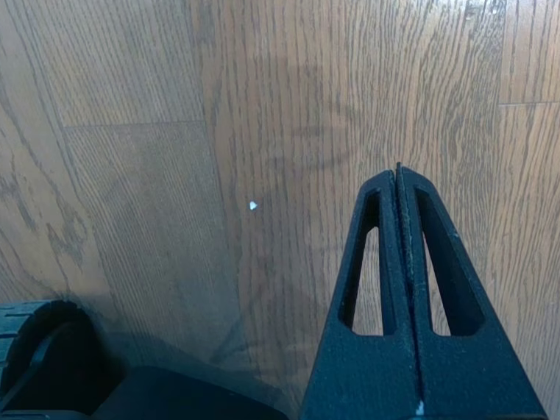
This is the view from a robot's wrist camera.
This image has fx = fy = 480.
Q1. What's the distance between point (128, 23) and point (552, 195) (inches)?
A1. Roughly 15.5 in in a straight line.

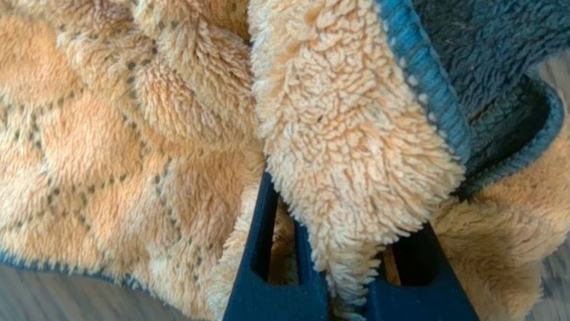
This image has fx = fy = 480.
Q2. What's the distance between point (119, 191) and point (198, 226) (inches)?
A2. Roughly 1.0 in in a straight line.

